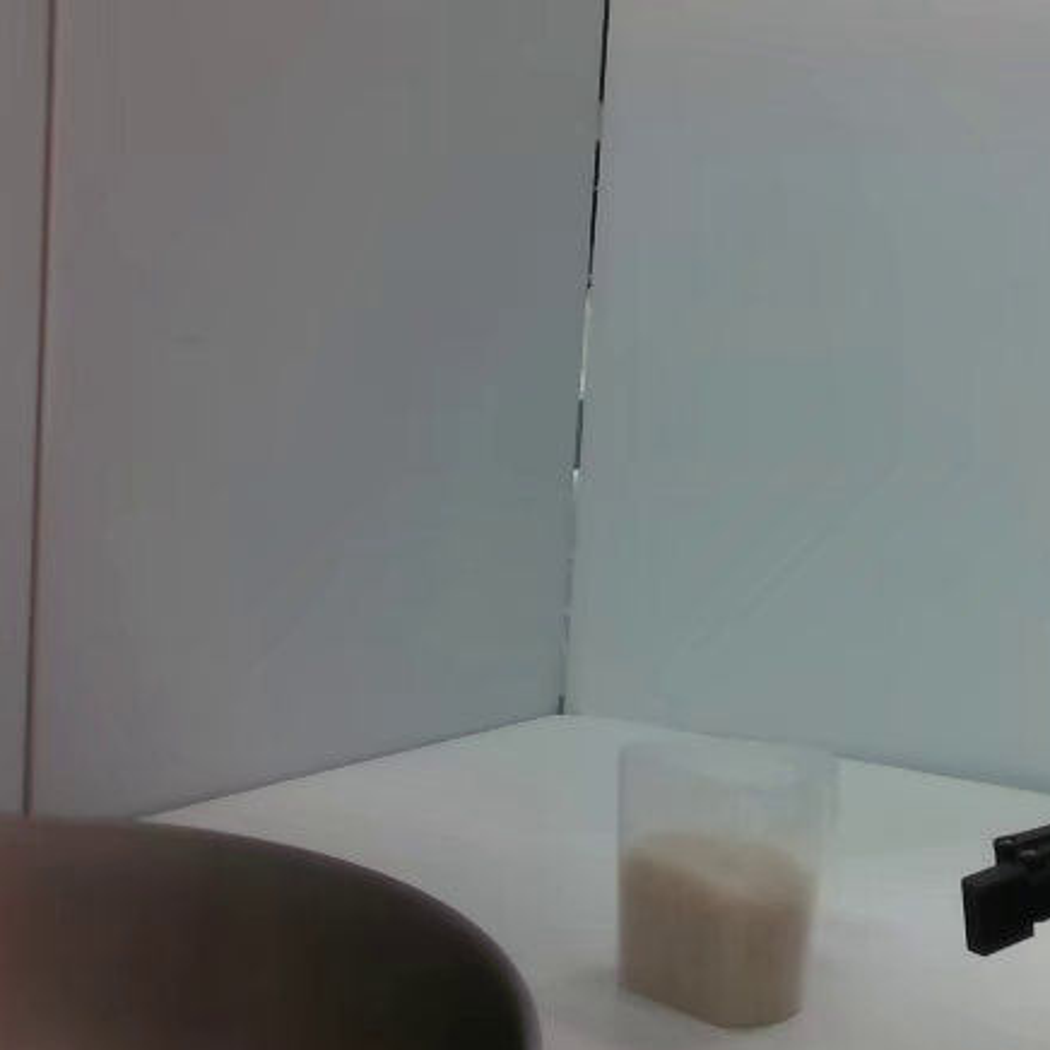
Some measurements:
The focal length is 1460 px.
The estimated width of the cup seen at [726, 820] is 2.5 in.
Relative to the camera, the cup seen at [726, 820] sits at a depth of 17.5 in.
Taking its longest dimension, the cup seen at [726, 820] measures about 3.7 in.
